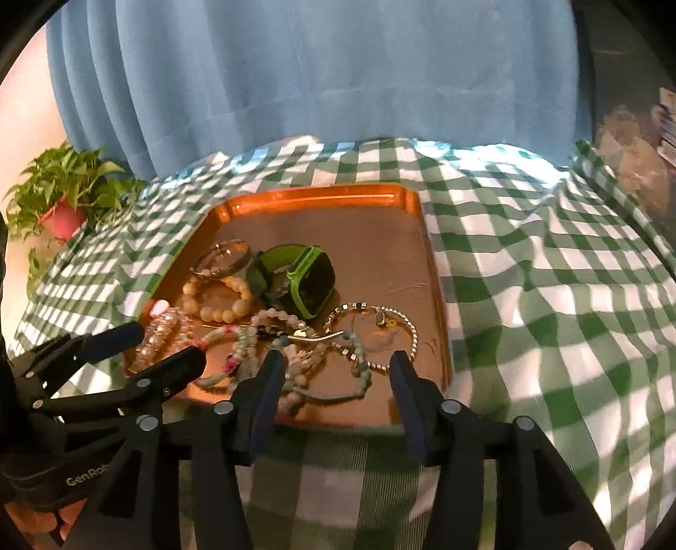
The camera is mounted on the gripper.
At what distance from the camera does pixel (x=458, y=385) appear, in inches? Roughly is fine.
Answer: 5 in
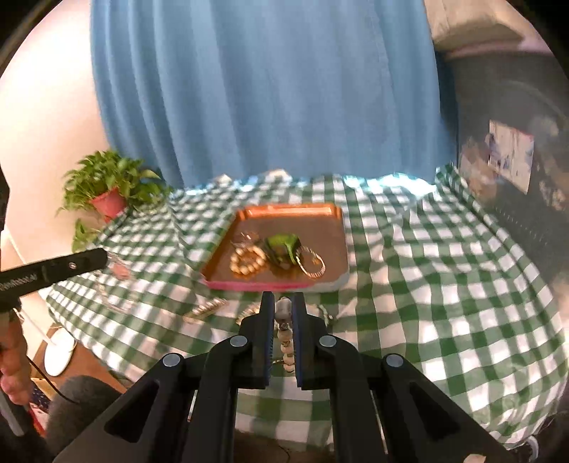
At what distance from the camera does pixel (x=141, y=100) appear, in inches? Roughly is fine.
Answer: 21 in
